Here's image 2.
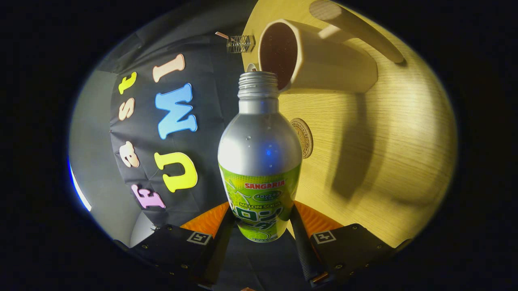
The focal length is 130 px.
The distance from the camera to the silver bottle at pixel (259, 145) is 7.7 cm.
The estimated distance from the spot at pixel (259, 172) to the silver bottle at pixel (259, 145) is 1.9 cm.
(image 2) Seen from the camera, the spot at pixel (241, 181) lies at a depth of 8.3 cm.
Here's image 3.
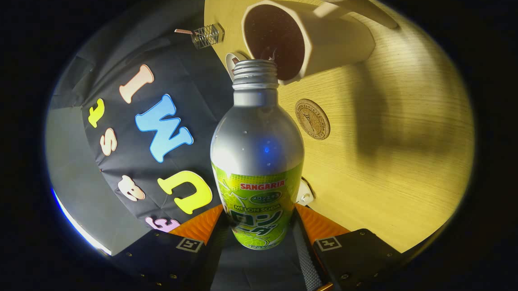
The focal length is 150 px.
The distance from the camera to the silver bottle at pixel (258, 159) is 7.7 cm.
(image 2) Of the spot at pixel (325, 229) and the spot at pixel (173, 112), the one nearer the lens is the spot at pixel (325, 229).
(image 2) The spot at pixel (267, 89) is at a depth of 7.9 cm.
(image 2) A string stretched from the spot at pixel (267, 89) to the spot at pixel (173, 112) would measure 86.3 cm.
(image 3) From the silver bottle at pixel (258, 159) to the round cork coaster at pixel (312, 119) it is 26.1 cm.
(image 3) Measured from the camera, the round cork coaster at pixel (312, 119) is 30.0 cm away.
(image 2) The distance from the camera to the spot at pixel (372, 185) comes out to 13.4 cm.
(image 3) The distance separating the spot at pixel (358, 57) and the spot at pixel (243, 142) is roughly 13.7 cm.
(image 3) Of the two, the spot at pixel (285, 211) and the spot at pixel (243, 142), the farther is the spot at pixel (285, 211).
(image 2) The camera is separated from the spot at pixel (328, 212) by 24.9 cm.
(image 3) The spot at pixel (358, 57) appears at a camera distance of 8.8 cm.
